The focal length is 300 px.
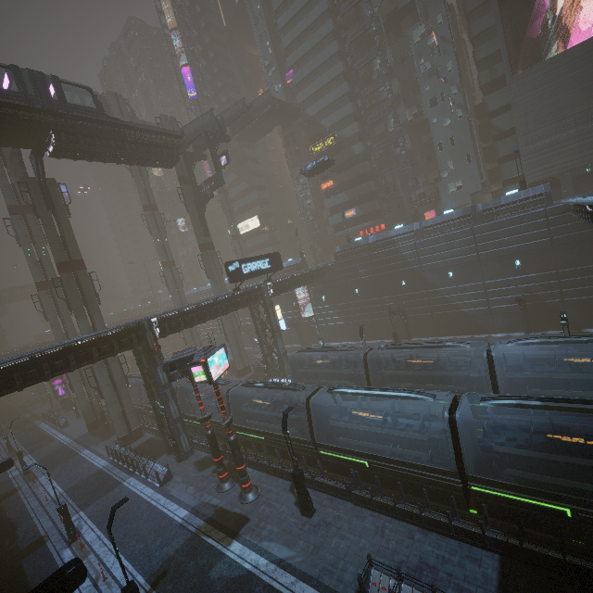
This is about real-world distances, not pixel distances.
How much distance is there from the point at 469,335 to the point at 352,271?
1608cm

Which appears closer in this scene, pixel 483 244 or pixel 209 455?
pixel 209 455

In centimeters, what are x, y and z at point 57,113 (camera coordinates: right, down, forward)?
(-1953, -1498, 2427)

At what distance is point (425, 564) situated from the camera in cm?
1189

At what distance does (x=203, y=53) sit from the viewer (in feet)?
209

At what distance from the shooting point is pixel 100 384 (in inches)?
1142

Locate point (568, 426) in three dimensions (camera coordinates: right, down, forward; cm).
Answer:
(1139, 545, 1242)

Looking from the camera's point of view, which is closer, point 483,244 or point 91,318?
point 91,318

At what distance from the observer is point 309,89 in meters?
48.5

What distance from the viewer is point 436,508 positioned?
1530 cm

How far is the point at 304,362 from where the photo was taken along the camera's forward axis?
27891 mm

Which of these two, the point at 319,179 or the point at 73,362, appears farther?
the point at 319,179

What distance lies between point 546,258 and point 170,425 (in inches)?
1510

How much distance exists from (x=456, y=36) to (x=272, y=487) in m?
66.4

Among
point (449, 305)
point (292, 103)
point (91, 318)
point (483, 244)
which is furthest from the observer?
point (292, 103)

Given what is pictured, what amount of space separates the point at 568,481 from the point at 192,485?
69.3ft

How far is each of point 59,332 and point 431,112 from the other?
5635 cm

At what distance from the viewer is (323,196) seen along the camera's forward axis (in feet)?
180

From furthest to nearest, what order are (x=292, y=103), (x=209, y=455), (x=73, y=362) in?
(x=292, y=103), (x=209, y=455), (x=73, y=362)

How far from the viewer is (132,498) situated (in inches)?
837

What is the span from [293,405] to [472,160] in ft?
133

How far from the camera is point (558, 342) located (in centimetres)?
1620

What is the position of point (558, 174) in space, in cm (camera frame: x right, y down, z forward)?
(3037, -1414, 3441)
